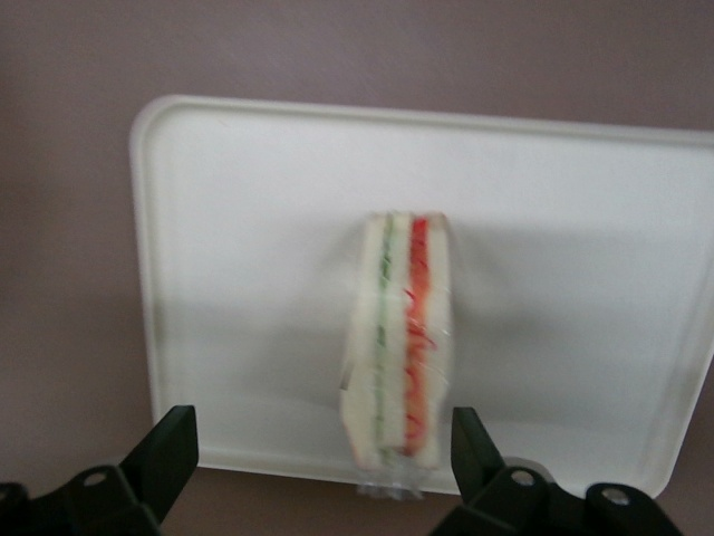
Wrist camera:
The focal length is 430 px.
Operator: distance camera the surface at x=690, y=286
Robot: 27.0 cm.
Operator: distance camera the cream tray at x=245, y=223
Robot: 27.9 cm.
Operator: distance camera the sandwich at x=402, y=335
Robot: 22.1 cm.
